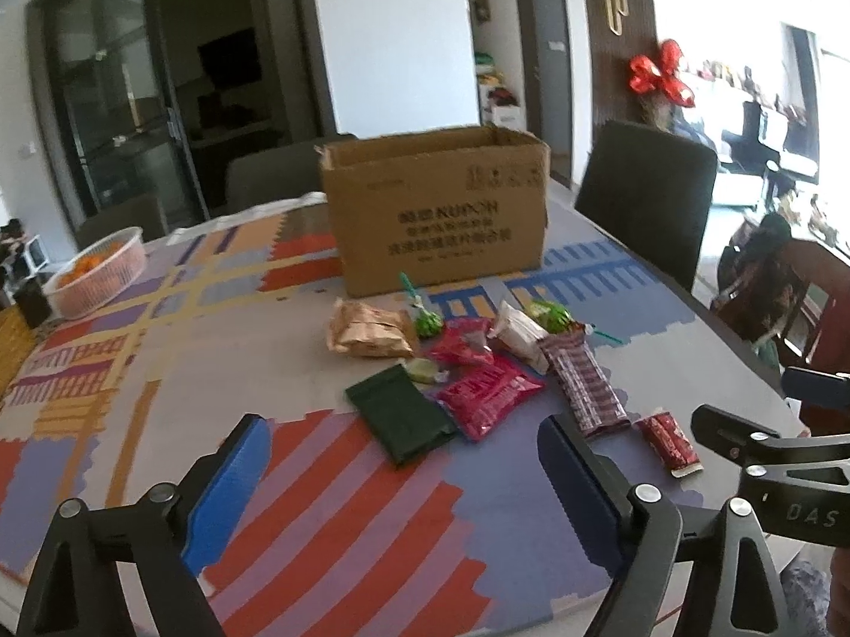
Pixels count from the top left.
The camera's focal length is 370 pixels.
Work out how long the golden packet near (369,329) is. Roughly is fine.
0.08 m.
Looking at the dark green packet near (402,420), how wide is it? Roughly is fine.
0.05 m.
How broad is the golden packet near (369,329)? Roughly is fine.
0.05 m.
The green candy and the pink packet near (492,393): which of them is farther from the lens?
The green candy.
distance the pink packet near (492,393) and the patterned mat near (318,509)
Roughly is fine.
0.15 m.
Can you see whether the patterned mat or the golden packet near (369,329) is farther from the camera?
The golden packet.
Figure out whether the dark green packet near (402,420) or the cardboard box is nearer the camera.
The dark green packet.
